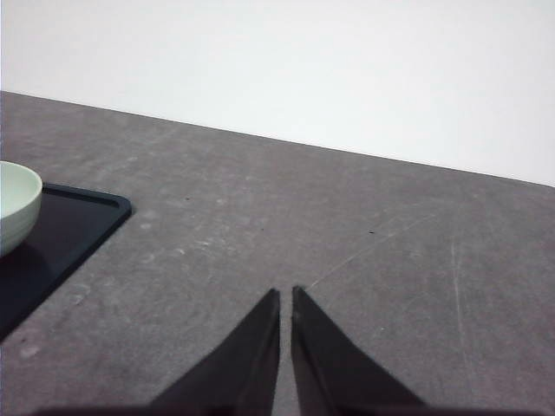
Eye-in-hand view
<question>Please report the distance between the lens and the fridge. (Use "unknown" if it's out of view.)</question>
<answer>unknown</answer>
<question>Give a pixel on the tray, and its distance along the optical axis in cm. (Use "unknown" if it's out of view.)</question>
<answer>(69, 225), 38.7 cm</answer>
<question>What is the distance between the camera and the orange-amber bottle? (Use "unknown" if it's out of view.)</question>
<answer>unknown</answer>
<question>The spot at (172, 196): more than 100 cm from the lens or not?</question>
<answer>no</answer>
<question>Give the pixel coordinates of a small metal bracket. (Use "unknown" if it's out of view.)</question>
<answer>unknown</answer>
<question>depth of the spot at (114, 191)</question>
<answer>46.5 cm</answer>
